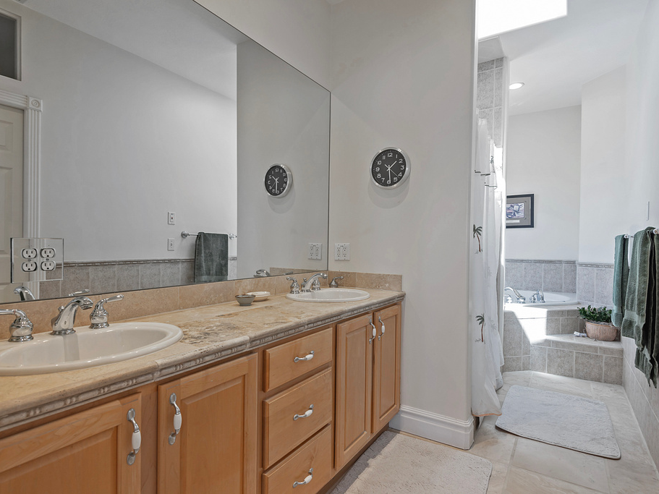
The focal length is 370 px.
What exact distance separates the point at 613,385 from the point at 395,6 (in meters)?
3.37

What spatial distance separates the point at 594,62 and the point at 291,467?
4.26 m

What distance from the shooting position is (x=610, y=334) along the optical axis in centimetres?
326

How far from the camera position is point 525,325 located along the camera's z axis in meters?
3.41

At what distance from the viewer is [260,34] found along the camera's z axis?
2045mm

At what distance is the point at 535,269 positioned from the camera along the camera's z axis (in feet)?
15.4

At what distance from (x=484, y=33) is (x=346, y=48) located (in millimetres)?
1290

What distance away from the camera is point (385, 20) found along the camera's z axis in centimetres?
237

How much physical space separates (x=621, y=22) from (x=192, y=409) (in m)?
3.93

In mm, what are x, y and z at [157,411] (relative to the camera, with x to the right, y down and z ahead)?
(-430, 412, 917)

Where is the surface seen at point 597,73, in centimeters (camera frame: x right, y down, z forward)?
(269, -174, 371)

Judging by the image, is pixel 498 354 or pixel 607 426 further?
pixel 498 354

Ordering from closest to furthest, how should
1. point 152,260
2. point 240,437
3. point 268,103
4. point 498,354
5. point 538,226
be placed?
point 240,437 → point 152,260 → point 268,103 → point 498,354 → point 538,226

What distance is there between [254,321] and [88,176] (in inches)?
30.6

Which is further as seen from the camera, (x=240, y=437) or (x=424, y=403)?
(x=424, y=403)

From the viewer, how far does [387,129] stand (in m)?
2.35

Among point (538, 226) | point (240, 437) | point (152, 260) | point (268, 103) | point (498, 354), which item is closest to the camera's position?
point (240, 437)

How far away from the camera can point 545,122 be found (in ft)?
15.3

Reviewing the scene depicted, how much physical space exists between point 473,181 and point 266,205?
4.04 ft

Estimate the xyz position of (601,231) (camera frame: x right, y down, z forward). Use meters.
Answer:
(2.77, -0.16, 3.77)

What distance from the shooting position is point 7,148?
1085 mm

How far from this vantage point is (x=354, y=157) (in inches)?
97.5

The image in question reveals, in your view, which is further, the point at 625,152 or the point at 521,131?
the point at 521,131
